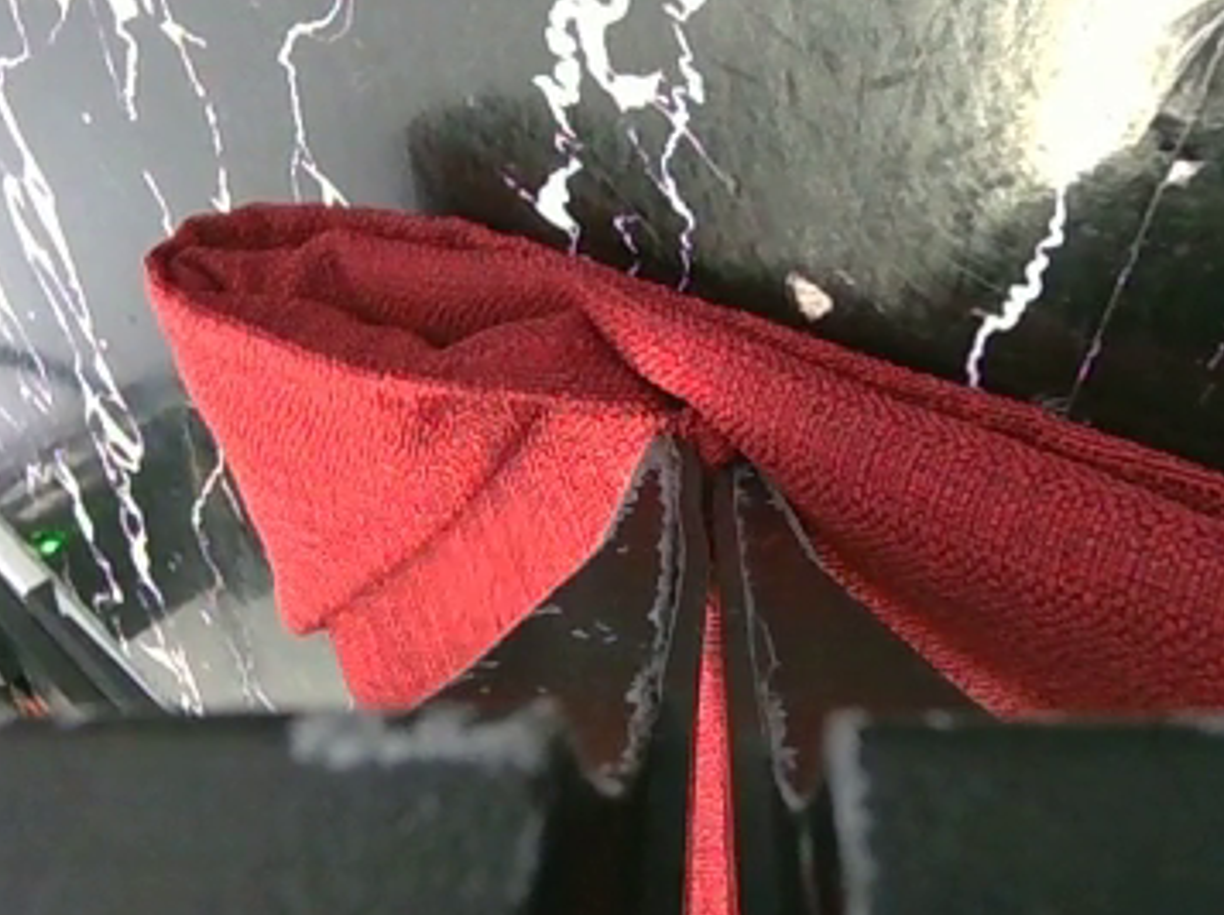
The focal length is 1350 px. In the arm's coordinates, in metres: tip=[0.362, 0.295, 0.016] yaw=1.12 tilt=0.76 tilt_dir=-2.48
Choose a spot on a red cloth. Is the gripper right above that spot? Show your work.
Red cloth: at (433, 395)
Where the gripper would land: (748, 445)
Offset right in the image ≈ -0.025 m
Offset up in the image ≈ 0.009 m
Image right, in the arm's axes = (cos(yaw), sin(yaw)) = (cos(1.12), sin(1.12)) = (0.436, 0.900)
Image up, in the arm's axes = (-sin(yaw), cos(yaw)) = (-0.900, 0.436)
Move = offset right × image right + offset up × image up = -0.025 × (0.436, 0.900) + 0.009 × (-0.900, 0.436) = (-0.019, -0.019) m
Target = tip + move = (0.362, 0.295) + (-0.019, -0.019) = (0.343, 0.276) m
Length of the move = √((-0.019)² + (-0.019)²) = 0.027 m
Lined up (within 0.02 m)? 0.027 ≥ 0.02, so no
